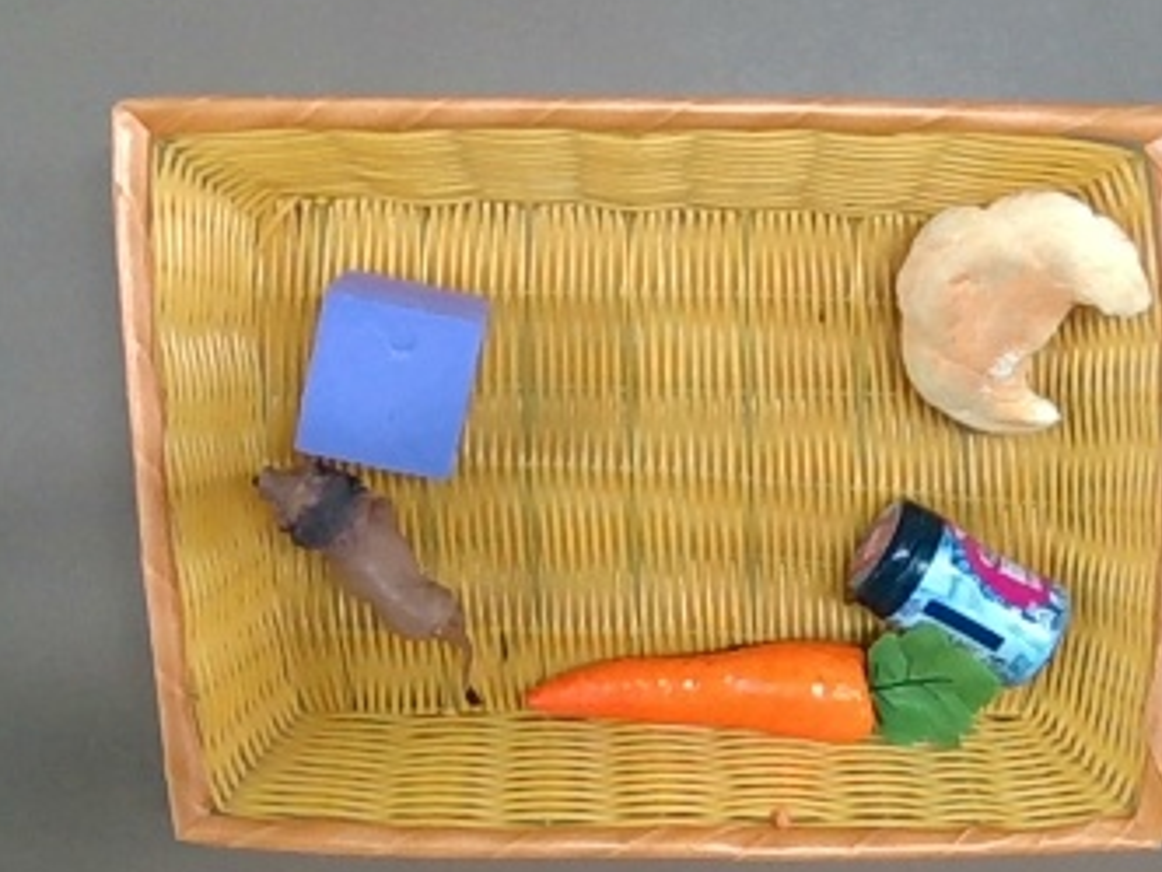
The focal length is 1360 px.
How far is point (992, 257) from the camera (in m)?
0.500
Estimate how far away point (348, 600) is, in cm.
56.6
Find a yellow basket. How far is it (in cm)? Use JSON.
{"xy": [694, 421], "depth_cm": 56.2}
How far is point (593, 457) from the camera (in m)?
0.563
